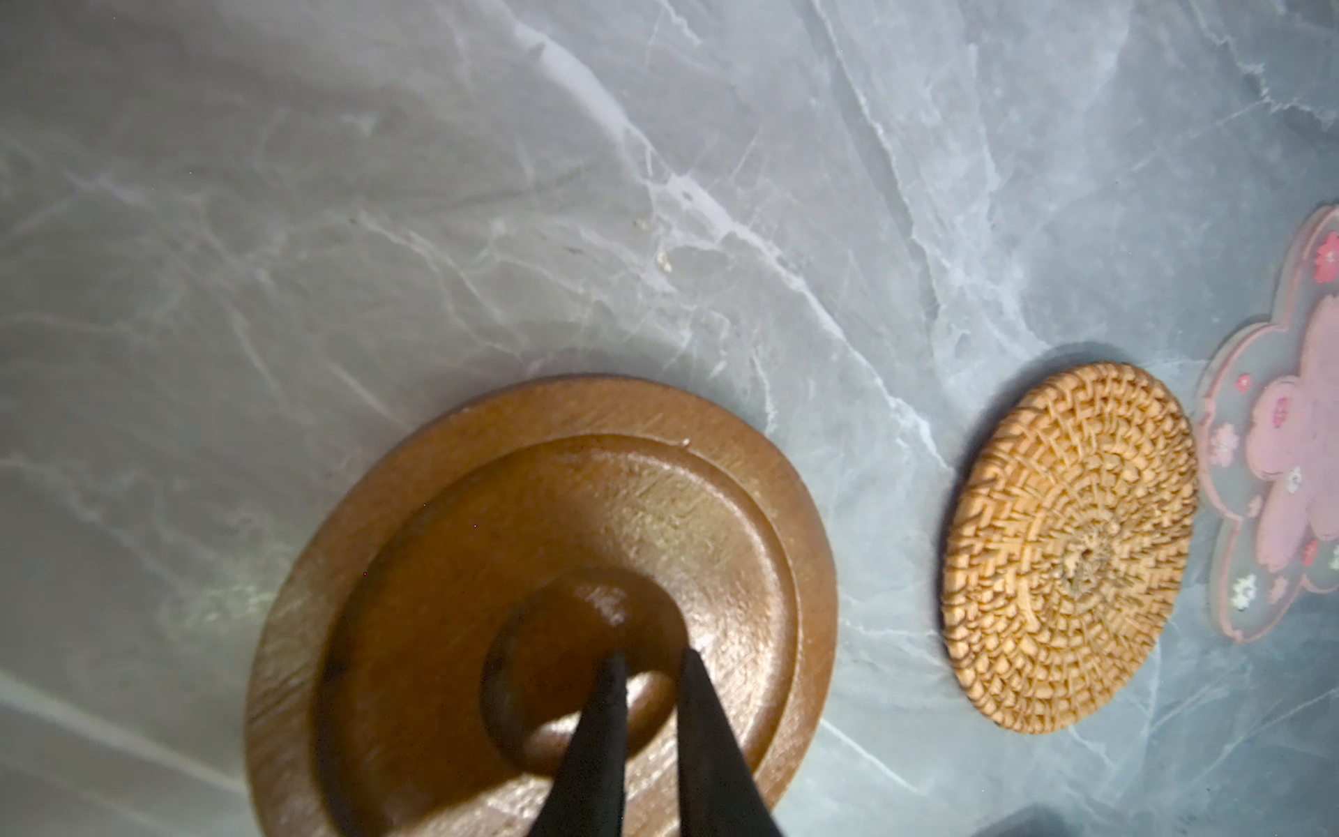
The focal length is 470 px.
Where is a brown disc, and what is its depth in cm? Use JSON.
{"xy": [588, 518], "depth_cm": 8.7}
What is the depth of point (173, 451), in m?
0.073
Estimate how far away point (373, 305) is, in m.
0.079
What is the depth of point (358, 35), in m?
0.074
